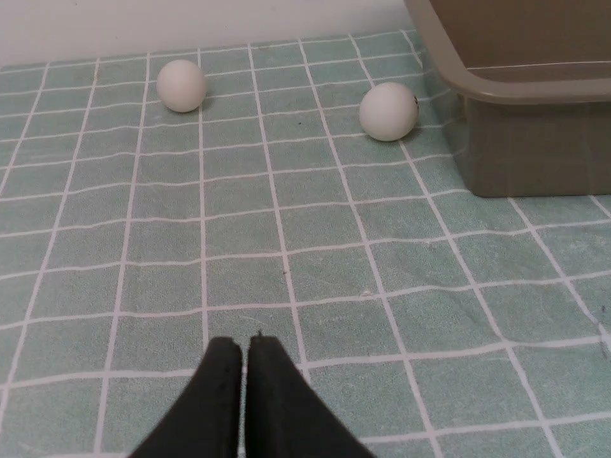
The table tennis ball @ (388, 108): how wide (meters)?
Probably around 0.040 m.
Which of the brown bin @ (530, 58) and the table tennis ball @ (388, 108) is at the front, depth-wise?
Looks like the table tennis ball.
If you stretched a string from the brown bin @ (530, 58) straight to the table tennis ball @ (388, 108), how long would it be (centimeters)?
About 16.6 cm.
